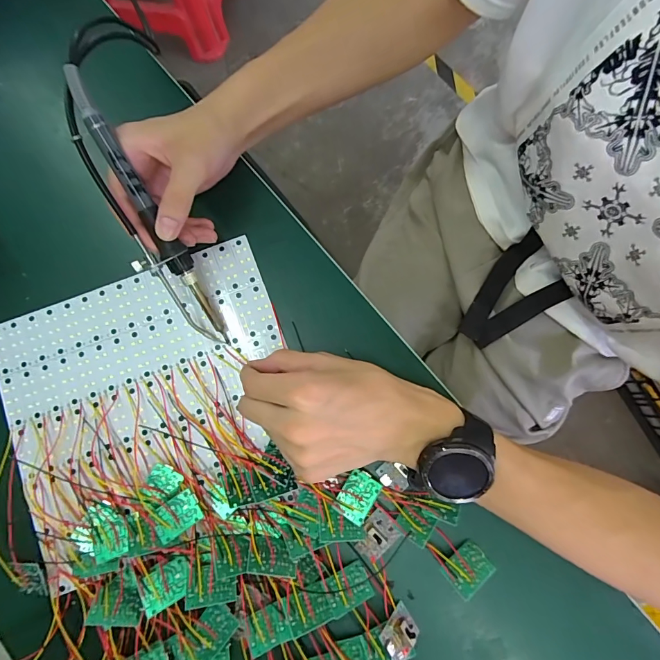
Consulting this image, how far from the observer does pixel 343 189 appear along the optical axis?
1.147 meters

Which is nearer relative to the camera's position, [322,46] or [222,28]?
[322,46]

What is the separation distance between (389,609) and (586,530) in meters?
0.152

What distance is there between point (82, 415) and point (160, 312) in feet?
0.351

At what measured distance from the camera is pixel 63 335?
0.332 m

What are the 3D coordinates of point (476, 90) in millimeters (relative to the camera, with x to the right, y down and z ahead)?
(459, -750, 1252)

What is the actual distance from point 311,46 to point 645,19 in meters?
0.225

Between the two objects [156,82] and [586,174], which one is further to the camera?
[156,82]

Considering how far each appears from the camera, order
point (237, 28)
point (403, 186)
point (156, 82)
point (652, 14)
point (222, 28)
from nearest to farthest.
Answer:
point (652, 14), point (156, 82), point (403, 186), point (237, 28), point (222, 28)

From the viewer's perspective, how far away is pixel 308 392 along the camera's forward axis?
23.6 centimetres

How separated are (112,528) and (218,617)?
0.104m

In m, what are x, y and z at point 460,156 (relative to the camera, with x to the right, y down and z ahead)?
(0.161, -0.213, 0.489)

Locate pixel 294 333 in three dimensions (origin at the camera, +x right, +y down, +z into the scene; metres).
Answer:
(-0.031, 0.004, 0.333)

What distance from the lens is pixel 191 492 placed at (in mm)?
298

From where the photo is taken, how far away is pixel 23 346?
33.0 cm

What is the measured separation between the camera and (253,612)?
0.932ft

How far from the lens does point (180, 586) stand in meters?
0.273

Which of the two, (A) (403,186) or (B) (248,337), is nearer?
(B) (248,337)

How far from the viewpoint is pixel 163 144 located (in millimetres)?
290

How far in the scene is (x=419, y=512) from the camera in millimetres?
296

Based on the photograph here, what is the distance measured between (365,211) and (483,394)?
79.0cm

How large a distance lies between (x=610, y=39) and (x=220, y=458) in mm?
393

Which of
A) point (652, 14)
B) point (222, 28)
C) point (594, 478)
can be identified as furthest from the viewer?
point (222, 28)
